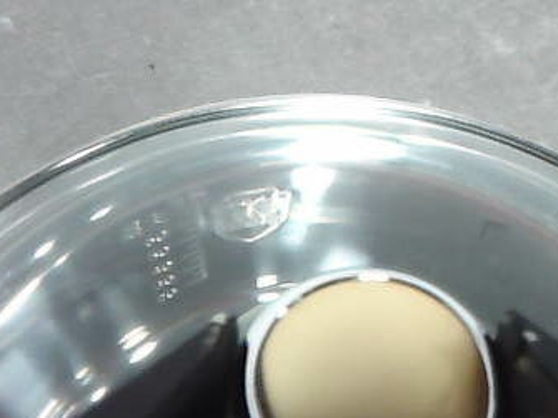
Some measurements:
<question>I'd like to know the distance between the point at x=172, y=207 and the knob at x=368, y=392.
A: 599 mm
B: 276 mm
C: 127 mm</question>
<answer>C</answer>
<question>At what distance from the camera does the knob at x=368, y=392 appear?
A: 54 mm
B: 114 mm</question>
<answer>B</answer>
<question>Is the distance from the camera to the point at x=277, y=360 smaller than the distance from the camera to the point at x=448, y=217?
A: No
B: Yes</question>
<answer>B</answer>
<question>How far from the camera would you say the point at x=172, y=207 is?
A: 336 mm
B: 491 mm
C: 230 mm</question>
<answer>C</answer>
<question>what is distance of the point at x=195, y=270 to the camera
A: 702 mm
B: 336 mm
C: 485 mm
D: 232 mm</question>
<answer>D</answer>
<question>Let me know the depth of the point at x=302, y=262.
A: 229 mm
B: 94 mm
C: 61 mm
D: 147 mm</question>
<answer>A</answer>
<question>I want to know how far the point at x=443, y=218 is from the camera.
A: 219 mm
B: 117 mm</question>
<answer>A</answer>
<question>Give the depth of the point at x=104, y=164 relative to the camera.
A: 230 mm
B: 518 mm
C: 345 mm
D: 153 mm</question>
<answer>A</answer>
